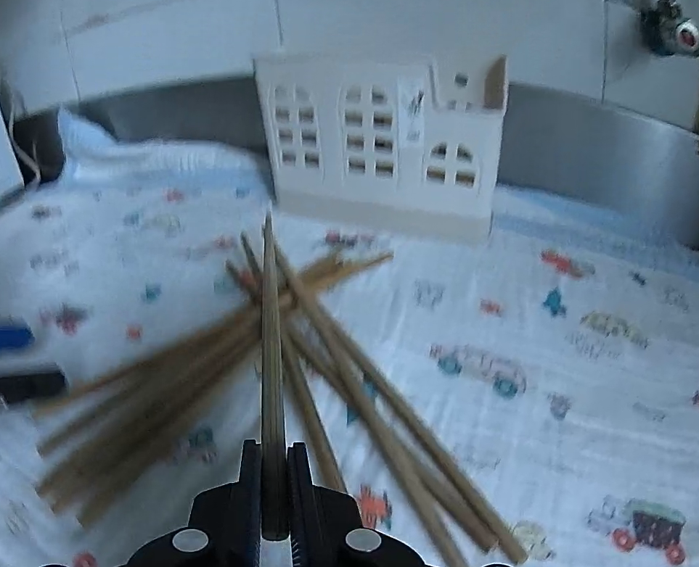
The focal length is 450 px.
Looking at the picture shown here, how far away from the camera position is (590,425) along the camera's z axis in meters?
0.199

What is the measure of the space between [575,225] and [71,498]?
17.20 inches

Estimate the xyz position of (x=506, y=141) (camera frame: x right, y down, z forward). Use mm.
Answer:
(155, -140, 402)

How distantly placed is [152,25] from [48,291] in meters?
0.359

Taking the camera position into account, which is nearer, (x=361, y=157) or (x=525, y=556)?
(x=525, y=556)

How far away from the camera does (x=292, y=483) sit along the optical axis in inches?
3.87

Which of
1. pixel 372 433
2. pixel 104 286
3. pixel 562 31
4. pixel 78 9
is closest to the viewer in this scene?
pixel 372 433

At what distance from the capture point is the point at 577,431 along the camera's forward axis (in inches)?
7.70

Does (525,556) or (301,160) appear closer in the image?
(525,556)

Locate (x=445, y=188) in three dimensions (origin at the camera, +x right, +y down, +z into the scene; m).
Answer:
(0.074, -0.072, 0.330)

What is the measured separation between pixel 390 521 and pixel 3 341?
22.8cm

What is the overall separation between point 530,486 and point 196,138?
1.618 feet

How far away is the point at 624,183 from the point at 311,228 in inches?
12.27

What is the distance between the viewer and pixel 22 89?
0.539m

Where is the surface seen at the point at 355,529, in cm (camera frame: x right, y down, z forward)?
(0.3, 5.1, 8.3)

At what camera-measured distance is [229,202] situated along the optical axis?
41.8cm

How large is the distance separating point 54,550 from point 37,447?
67mm

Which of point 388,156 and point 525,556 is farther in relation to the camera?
point 388,156

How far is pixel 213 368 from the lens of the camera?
0.750ft

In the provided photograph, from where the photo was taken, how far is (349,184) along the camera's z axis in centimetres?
35.3

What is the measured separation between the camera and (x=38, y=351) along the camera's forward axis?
0.244m

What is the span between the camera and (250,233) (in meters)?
0.361

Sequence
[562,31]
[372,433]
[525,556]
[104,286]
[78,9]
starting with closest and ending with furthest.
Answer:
[525,556] < [372,433] < [104,286] < [562,31] < [78,9]
